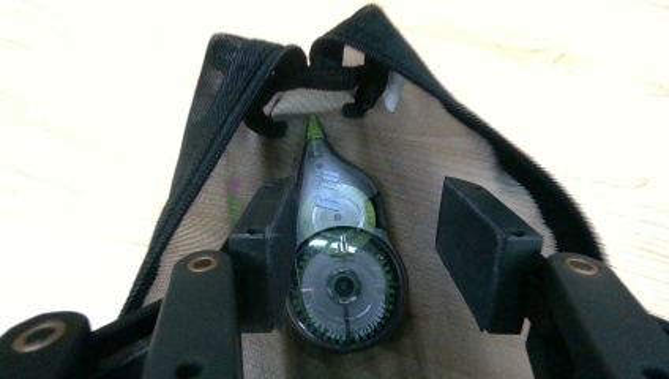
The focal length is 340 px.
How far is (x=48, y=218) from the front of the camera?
156mm

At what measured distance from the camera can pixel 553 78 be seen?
18.7 cm

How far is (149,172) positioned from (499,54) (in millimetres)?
196

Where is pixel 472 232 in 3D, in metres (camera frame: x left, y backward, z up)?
(-0.033, -0.082, -0.011)

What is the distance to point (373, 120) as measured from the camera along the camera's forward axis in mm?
175

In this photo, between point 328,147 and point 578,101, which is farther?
point 578,101

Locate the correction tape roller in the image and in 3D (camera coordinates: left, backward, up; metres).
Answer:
[340, 261], at (-0.002, -0.115, -0.024)

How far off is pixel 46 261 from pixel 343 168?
137 millimetres

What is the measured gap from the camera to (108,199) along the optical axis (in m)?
0.16

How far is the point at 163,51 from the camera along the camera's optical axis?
0.19m

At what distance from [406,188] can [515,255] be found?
0.307ft

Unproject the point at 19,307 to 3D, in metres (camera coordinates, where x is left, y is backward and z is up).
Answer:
(0.132, -0.143, -0.050)

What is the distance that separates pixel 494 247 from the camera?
0.07 m

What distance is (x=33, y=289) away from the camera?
0.15m

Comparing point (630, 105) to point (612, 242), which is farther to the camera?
point (630, 105)

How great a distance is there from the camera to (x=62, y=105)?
177 millimetres

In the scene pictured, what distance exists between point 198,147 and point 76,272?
87 mm

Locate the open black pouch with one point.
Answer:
[213,101]

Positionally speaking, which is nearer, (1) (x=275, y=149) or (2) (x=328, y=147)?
(2) (x=328, y=147)
